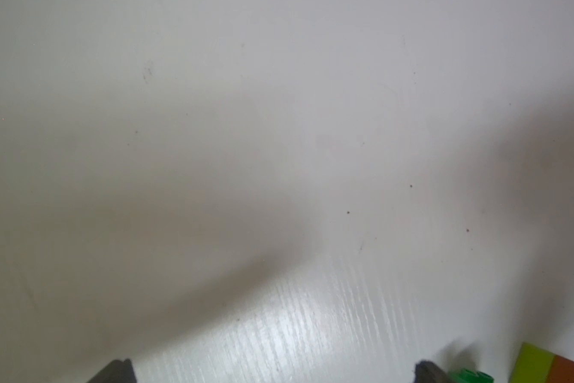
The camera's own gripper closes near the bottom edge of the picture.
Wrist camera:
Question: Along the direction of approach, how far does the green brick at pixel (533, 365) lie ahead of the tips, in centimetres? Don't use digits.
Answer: seven centimetres

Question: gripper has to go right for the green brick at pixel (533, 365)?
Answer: yep

